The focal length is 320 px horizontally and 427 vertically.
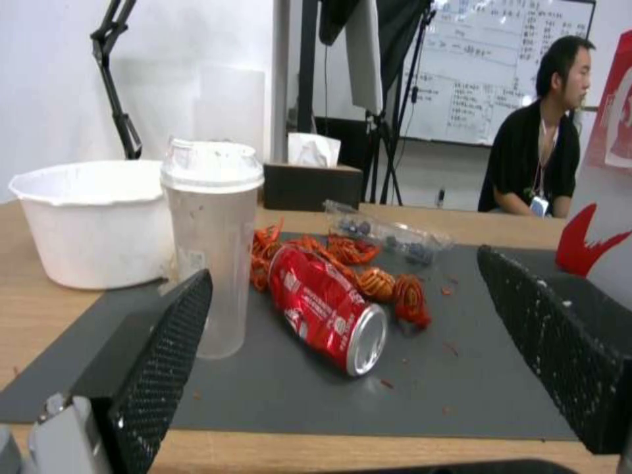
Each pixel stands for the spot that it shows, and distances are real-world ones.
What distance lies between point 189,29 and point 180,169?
0.631 metres

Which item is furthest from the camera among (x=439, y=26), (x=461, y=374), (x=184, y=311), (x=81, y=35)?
(x=439, y=26)

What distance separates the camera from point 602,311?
77 millimetres

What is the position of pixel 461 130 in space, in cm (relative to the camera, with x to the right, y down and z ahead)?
(120.8, -67.7, 262.2)

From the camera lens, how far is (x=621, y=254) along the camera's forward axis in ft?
1.502

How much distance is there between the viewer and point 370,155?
98.61 inches

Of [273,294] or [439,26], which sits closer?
[273,294]

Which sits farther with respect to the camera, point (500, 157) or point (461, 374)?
point (500, 157)

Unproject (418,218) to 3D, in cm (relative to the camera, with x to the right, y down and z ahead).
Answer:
(25.1, -3.9, 77.8)

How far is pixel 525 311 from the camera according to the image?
0.092 metres

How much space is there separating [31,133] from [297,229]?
0.697 metres

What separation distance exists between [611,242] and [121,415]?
0.632 meters

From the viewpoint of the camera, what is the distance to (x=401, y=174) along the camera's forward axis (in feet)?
9.604

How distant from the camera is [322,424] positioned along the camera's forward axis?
247 mm

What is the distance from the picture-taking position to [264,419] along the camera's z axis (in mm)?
248

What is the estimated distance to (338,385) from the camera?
0.932 feet

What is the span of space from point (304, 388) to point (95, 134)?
2.602 feet
